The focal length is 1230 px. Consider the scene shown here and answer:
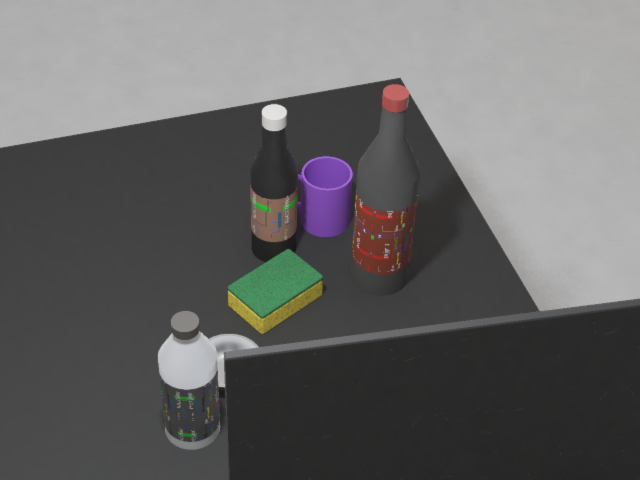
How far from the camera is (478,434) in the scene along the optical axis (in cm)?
96.9

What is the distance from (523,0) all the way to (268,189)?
1992mm

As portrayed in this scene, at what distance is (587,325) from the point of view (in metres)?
0.898

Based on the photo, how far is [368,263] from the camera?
1.552 metres

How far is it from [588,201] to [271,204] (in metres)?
1.386

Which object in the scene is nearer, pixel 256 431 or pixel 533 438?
pixel 256 431

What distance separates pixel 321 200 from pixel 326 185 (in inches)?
2.79

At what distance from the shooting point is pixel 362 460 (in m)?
0.963

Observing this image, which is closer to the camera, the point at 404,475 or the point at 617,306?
the point at 617,306

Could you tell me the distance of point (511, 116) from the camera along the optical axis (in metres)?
2.973

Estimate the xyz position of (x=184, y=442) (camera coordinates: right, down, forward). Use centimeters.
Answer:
(-15.4, 23.1, 139.9)

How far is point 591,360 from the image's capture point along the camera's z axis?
3.047 feet

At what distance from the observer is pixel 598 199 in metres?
2.769

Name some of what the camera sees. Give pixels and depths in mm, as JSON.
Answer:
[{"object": "mug", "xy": [322, 203], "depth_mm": 1618}, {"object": "bottle", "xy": [386, 202], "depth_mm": 1472}]

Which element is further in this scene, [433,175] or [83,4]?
[83,4]

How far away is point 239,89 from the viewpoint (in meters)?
3.017

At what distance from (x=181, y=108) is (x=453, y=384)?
83.84 inches

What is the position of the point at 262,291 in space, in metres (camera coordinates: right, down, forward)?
(-0.072, 0.065, 1.539)
